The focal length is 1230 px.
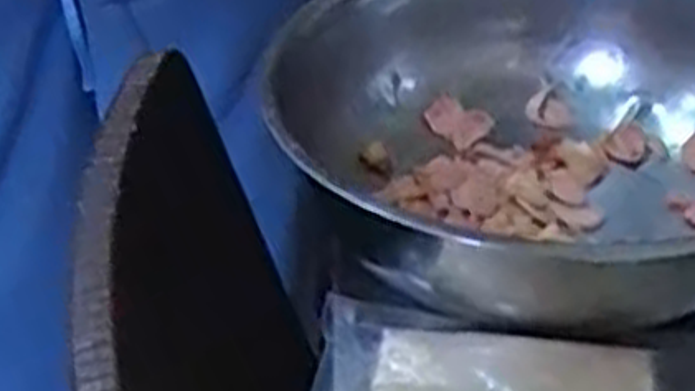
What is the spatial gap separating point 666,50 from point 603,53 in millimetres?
34

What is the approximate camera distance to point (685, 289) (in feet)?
1.64

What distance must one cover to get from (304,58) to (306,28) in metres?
0.01

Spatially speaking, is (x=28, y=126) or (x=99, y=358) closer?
(x=99, y=358)

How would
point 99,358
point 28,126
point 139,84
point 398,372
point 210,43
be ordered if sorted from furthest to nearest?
point 28,126 > point 210,43 > point 139,84 > point 398,372 > point 99,358

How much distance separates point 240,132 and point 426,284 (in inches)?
18.85

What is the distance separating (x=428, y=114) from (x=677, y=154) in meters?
0.13

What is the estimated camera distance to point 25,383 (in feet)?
4.04

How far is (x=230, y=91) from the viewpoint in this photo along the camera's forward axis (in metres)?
0.92

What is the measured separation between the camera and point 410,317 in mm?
501

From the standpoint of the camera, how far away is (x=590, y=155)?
60.6cm

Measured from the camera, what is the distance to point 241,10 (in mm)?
896

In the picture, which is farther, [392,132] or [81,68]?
[81,68]

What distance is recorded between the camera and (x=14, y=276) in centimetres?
114.4

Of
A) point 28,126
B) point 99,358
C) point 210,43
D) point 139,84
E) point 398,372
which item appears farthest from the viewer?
point 28,126

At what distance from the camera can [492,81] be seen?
632mm

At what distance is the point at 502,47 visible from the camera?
625mm

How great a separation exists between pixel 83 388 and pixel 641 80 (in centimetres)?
33.9

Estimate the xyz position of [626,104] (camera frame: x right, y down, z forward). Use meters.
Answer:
(0.143, -0.047, 0.626)

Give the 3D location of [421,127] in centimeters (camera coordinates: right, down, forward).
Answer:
(3.8, -3.4, 62.2)

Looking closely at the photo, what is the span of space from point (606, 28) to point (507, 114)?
69mm

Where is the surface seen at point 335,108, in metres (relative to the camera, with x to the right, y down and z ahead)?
(-0.005, -0.042, 0.588)
